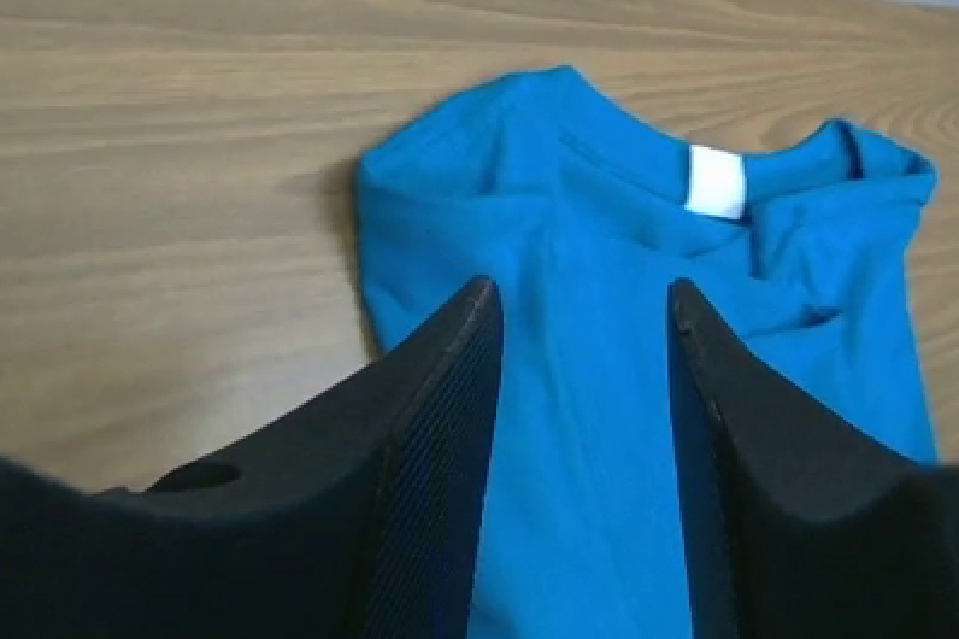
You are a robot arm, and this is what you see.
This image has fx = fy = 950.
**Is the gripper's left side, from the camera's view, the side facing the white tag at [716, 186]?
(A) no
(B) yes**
A

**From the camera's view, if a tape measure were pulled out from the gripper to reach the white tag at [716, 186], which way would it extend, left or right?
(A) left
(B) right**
B

